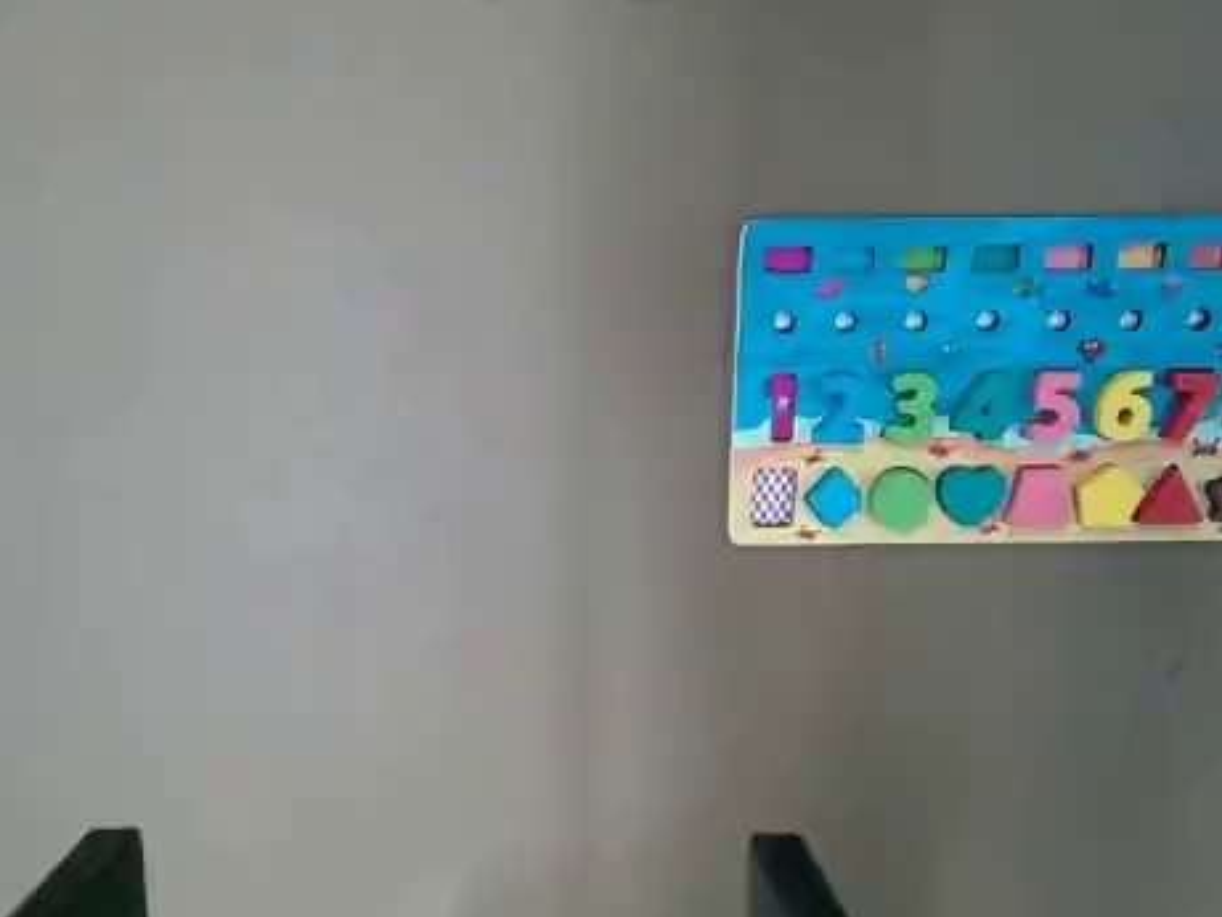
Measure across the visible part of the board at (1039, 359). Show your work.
Real size: about 17.6 cm
Endpoints: (1039, 219), (1041, 539)
Size in pixels = sqrt((1041 - 1039)^2 + (539 - 219)^2) = 320 px
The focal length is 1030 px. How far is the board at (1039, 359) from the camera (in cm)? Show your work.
Distance from the camera = focal length * real size / size in pixels = 1030 * 17.6 / 320 = 56.6 cm
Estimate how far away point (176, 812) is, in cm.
63.5
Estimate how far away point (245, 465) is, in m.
0.571
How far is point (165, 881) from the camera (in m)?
0.649
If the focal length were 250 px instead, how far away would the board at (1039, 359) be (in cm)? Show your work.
Distance from the camera = focal length * real size / size in pixels = 250 * 17.6 / 320 = 13.8 cm
